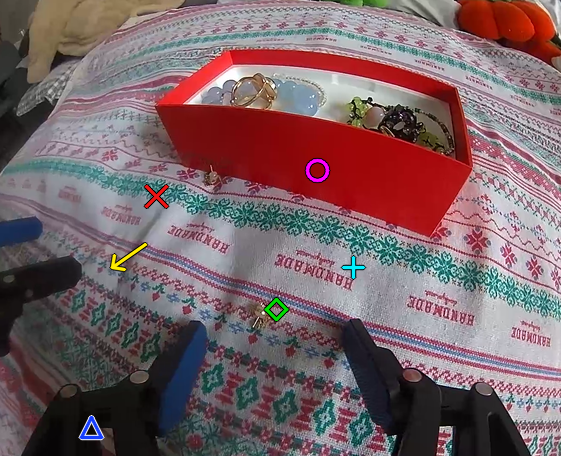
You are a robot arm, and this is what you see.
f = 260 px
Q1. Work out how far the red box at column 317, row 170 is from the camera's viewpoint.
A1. 136 mm

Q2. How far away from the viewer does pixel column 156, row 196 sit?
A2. 169 mm

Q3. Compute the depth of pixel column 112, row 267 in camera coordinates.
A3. 142 mm

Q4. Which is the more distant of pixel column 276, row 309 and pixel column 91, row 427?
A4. pixel column 276, row 309

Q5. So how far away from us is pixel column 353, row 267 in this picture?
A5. 128 mm

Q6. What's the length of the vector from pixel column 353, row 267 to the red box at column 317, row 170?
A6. 54 mm

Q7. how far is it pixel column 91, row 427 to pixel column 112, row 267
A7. 114 mm

